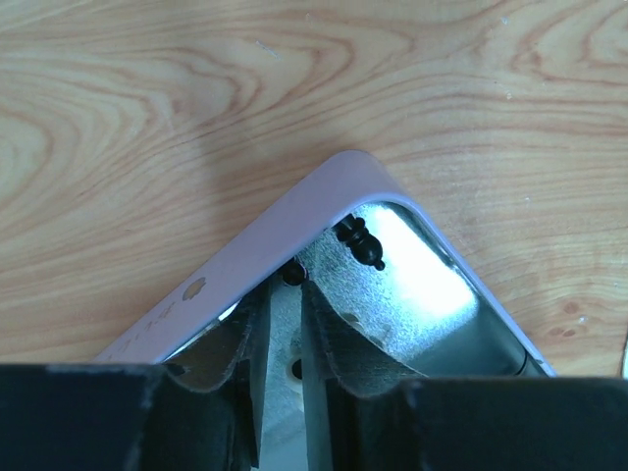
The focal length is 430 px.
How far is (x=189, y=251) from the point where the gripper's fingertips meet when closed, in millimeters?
37

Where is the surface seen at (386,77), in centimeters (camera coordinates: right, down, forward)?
(2.2, -4.9, 13.2)

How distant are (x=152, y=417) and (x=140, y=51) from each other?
0.406ft

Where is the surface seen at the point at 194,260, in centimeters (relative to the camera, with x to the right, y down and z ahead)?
(-4.3, 0.9, 15.1)

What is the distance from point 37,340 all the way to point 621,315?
0.741 ft

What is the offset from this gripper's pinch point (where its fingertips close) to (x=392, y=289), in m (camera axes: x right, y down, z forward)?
(0.038, 0.000, 0.004)

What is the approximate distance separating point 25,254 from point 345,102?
0.411ft

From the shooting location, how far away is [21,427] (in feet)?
0.099

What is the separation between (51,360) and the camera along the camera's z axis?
0.164m

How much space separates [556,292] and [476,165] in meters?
0.060

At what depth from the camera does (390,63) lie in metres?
0.130

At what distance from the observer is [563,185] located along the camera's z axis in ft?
0.480

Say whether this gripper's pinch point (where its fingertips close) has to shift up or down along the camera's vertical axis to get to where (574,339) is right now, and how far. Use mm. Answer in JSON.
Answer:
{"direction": "down", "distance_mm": 21}

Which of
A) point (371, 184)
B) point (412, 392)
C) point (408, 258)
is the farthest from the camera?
point (408, 258)

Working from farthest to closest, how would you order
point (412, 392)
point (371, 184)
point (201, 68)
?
point (201, 68) → point (371, 184) → point (412, 392)

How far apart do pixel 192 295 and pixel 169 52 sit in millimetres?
75

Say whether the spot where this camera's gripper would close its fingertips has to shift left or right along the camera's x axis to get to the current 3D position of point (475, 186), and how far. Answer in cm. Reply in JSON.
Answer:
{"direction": "right", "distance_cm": 6.4}

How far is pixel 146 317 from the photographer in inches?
6.06

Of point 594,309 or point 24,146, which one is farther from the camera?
point 594,309

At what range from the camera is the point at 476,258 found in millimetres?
155

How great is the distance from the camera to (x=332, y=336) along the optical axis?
0.309ft

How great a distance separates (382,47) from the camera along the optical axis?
0.129m

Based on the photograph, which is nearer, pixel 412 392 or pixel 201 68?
pixel 412 392

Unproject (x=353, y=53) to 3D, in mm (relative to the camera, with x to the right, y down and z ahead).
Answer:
(12, -55, 129)

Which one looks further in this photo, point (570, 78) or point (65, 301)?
point (65, 301)

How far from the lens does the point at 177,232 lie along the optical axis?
0.147 meters

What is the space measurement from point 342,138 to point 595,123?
8.0 centimetres
